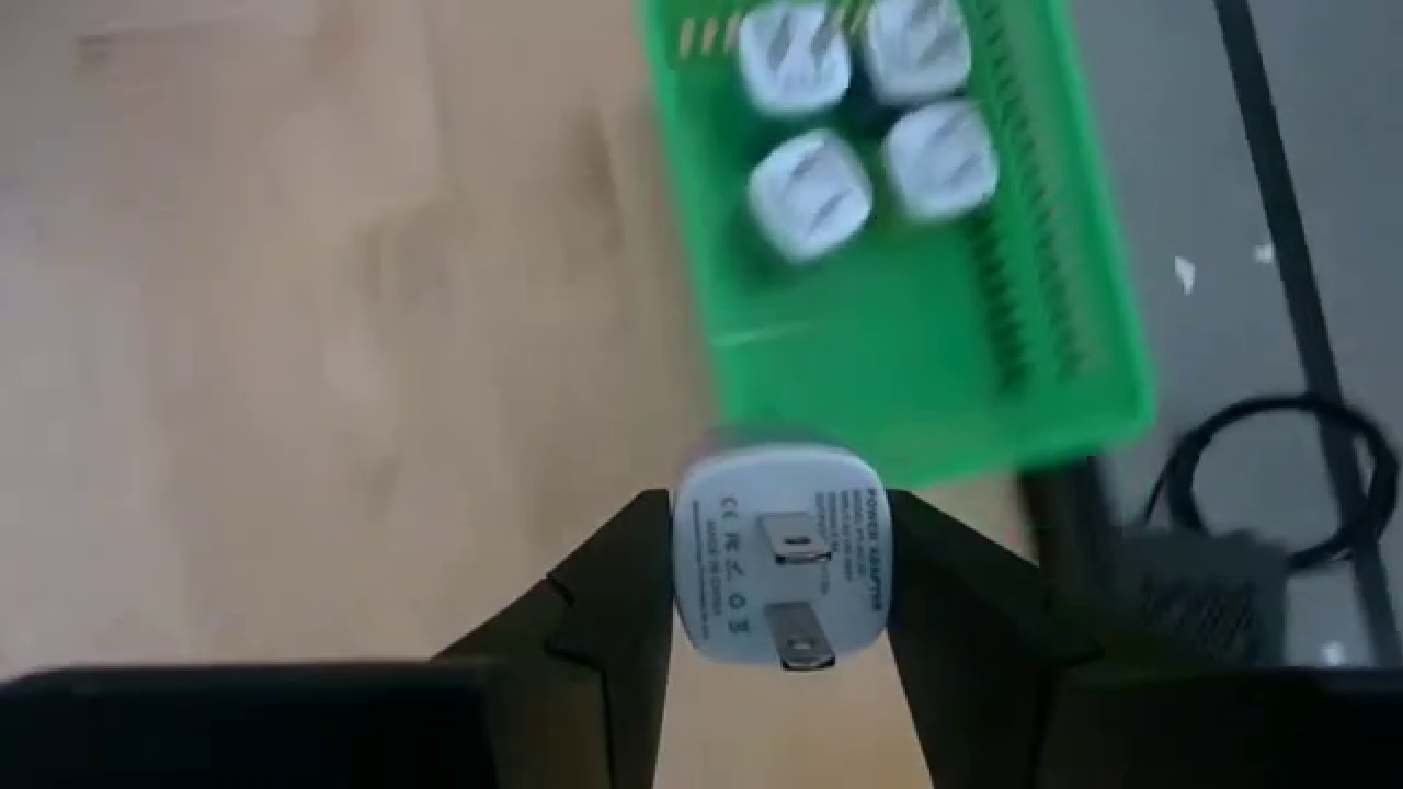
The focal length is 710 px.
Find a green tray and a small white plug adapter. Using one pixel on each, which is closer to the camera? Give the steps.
Green tray: pixel (943, 349), depth ≈ 23.2 cm
Small white plug adapter: pixel (937, 150), depth ≈ 19.9 cm
Depths: 19.9 < 23.2
Closer: small white plug adapter
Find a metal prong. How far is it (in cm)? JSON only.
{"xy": [796, 632], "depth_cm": 9.2}
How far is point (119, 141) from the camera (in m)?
0.199
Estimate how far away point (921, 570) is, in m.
0.084
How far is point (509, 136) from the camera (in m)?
0.217
